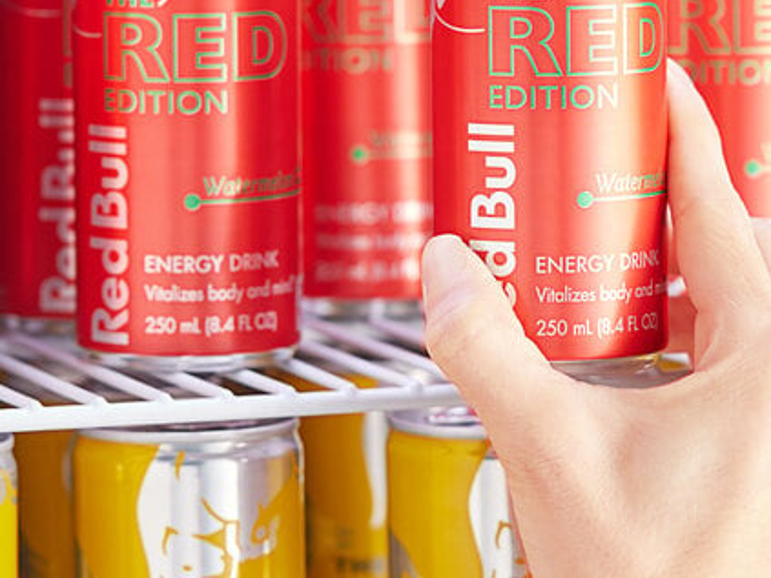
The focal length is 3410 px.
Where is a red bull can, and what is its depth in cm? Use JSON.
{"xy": [188, 70], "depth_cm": 79.2}
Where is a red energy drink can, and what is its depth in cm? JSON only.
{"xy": [551, 44], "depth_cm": 74.8}
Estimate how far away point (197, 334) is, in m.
0.797
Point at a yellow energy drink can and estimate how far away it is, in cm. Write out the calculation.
Location: (345, 491)
Edges: (345, 577), (347, 378)
Size in pixels = sqrt((347 - 345)^2 + (577 - 378)^2) = 199 px
True size: about 4.9 cm
Distance from the camera = focal length * true size / size in pixels = 3410 * 4.9 / 199 = 84.0 cm
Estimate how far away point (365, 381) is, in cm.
81.3
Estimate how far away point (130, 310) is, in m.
0.797
